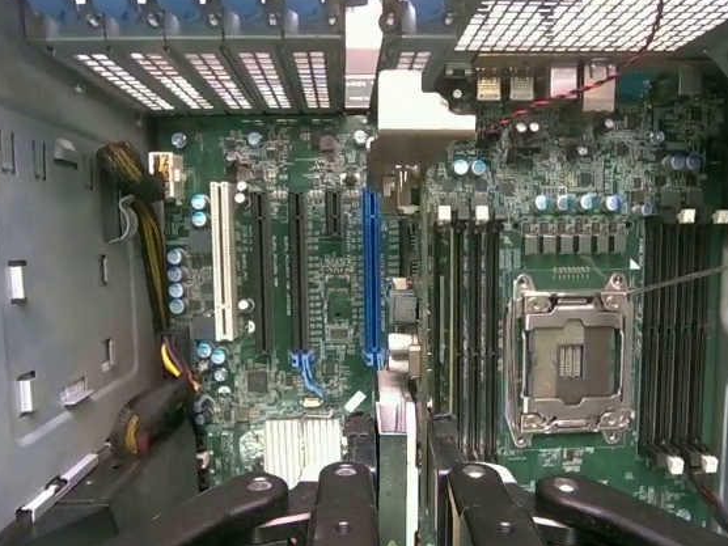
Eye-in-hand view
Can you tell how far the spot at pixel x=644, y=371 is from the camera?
Estimated at 296 millimeters.

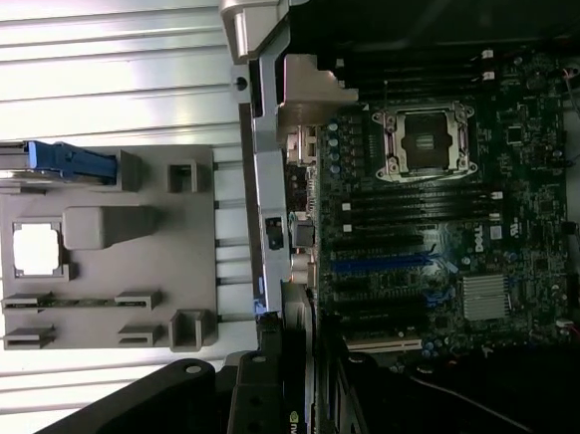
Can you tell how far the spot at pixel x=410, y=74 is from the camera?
Estimated at 385 millimeters.

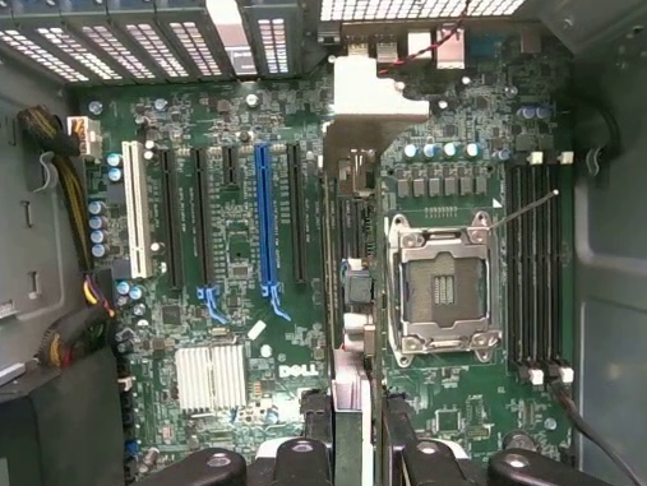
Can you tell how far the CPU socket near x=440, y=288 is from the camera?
Estimated at 334 millimeters.

